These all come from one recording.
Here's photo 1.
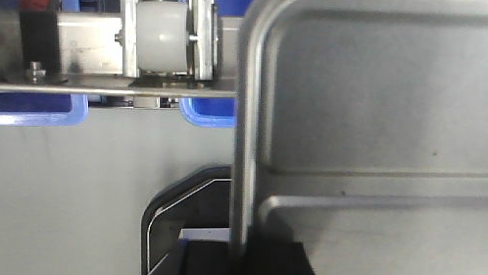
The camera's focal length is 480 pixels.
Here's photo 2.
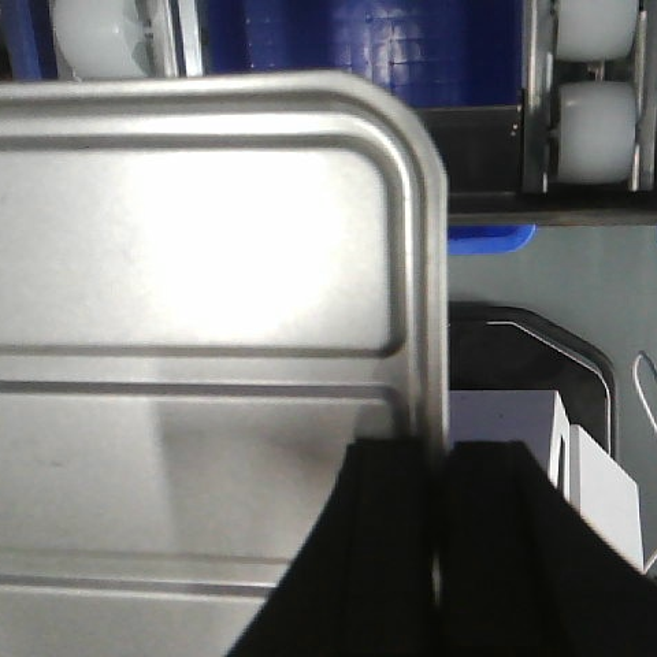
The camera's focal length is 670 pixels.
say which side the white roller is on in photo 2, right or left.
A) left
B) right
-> B
